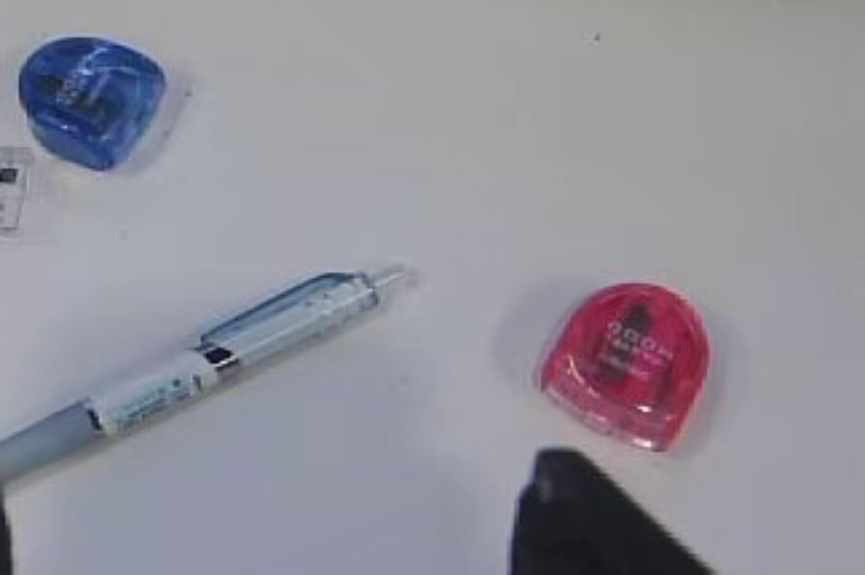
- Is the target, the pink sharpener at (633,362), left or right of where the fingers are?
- Right.
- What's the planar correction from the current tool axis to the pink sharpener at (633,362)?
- Right: 10.1 cm; down: 10.0 cm.
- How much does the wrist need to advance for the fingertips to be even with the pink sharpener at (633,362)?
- 19.0 cm.
